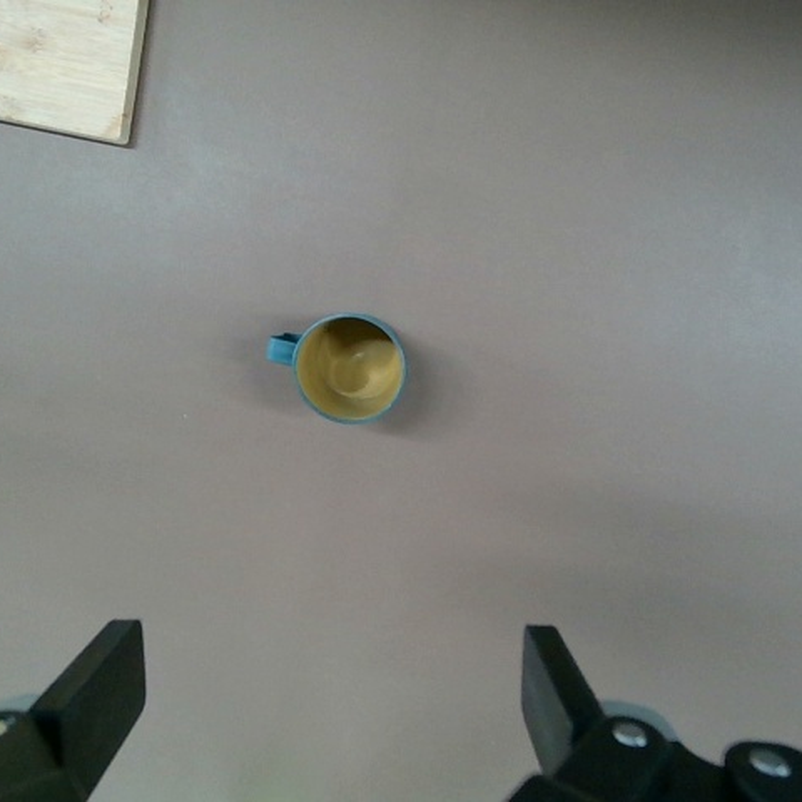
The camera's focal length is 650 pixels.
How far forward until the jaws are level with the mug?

413 millimeters.

